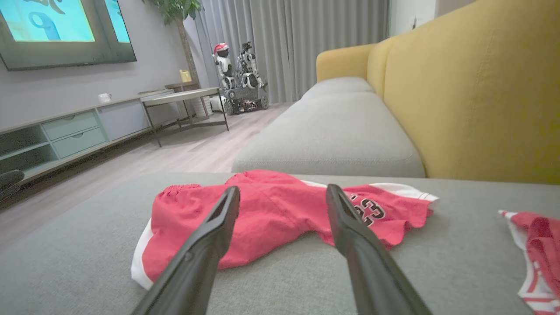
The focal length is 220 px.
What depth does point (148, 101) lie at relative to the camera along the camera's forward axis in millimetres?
1991

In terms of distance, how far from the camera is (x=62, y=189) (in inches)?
61.44

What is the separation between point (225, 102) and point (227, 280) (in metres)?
3.42

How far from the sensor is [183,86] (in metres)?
2.83

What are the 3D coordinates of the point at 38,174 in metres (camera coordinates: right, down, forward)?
(-1.828, -0.005, 1.544)

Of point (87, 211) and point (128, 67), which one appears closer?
point (87, 211)

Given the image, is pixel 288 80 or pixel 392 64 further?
pixel 288 80

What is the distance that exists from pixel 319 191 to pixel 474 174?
0.41 m

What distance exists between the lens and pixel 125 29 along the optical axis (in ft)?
7.66

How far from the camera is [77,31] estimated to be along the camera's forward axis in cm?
189.1

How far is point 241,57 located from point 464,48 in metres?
3.35

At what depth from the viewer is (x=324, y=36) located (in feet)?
10.44

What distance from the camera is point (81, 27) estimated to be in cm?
192.7

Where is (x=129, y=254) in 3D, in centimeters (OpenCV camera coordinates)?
(-20.3, 10.7, 28.5)

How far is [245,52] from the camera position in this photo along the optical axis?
3.19 metres

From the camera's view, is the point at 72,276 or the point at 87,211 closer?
the point at 72,276

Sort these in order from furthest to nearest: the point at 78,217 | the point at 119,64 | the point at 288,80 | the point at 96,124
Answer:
the point at 288,80, the point at 119,64, the point at 96,124, the point at 78,217

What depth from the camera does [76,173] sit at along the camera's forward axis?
1838 millimetres

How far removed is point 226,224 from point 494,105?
53.2 centimetres

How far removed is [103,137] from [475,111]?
254.6 centimetres

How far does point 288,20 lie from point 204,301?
155.00 inches

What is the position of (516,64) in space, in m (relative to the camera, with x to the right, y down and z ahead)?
(0.403, -0.189, 0.343)

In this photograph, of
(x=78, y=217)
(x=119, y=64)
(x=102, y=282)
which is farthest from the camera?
(x=119, y=64)
